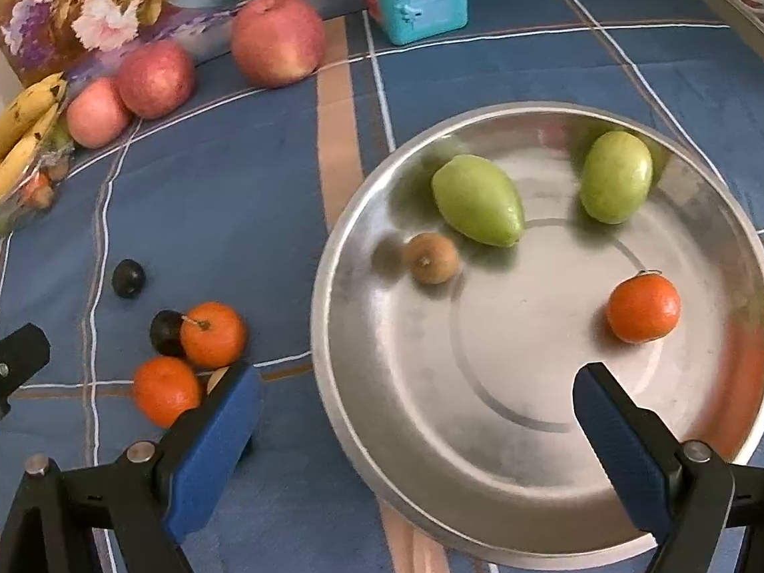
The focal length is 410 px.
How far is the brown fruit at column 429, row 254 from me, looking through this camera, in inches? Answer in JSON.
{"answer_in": 7.4}
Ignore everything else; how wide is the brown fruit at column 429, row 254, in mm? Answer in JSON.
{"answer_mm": 24}
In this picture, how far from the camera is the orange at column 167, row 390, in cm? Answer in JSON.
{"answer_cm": 16.7}
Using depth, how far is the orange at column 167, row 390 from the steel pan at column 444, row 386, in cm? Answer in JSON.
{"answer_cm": 13.7}
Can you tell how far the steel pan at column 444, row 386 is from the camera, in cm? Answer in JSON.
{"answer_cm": 18.2}
